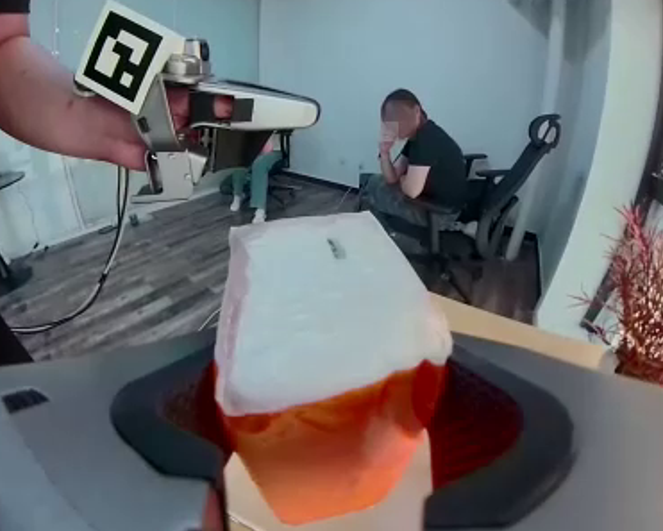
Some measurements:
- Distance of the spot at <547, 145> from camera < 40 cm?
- no
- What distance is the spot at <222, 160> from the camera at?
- 25.3 cm
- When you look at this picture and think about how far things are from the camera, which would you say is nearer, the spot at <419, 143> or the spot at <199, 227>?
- the spot at <419, 143>
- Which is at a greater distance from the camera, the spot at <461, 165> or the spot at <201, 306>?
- the spot at <201, 306>
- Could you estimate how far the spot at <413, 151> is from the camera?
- 112.9 cm
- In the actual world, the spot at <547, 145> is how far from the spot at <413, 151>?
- 62.3 cm
